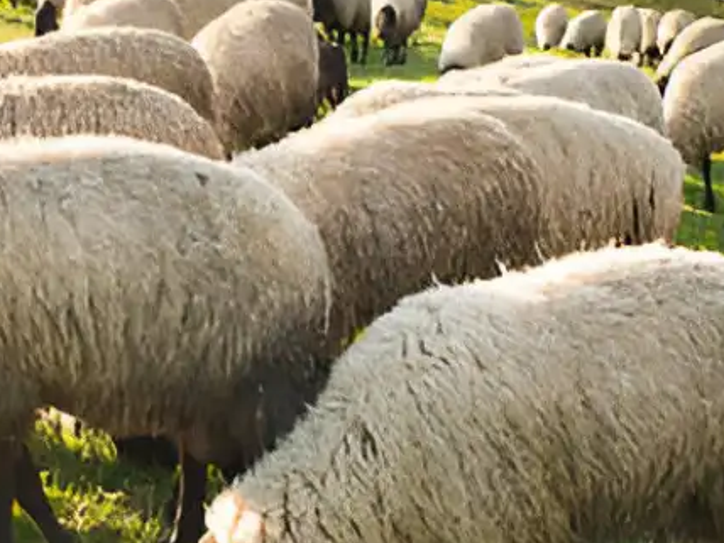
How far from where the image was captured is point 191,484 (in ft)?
16.5

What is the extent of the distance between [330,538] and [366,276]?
6.56ft

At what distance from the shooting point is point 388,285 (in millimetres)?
5991

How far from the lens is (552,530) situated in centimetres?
435

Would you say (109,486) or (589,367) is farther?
(109,486)

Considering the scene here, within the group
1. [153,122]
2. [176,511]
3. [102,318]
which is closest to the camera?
[102,318]

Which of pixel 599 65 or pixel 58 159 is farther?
pixel 599 65

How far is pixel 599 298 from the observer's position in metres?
4.61

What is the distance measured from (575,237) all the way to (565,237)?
10 centimetres

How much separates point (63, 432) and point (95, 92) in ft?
6.13

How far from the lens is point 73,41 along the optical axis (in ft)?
27.2

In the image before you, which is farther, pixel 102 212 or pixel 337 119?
pixel 337 119

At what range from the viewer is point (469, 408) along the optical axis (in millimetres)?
4251

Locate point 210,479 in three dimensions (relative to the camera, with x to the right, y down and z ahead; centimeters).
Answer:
(-75, 102, 595)

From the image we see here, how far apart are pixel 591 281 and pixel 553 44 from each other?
30962 mm

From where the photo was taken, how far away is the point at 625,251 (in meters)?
5.05

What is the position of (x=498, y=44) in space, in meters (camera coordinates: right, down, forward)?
(2.42, -4.22, 23.62)

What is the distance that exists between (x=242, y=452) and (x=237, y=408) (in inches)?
7.6

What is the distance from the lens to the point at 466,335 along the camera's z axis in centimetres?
439

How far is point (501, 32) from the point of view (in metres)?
23.8

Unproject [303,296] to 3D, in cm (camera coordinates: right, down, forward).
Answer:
(-23, 10, 472)

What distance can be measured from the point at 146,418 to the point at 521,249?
9.24 ft

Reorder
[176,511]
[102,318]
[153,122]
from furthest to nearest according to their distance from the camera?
[153,122]
[176,511]
[102,318]
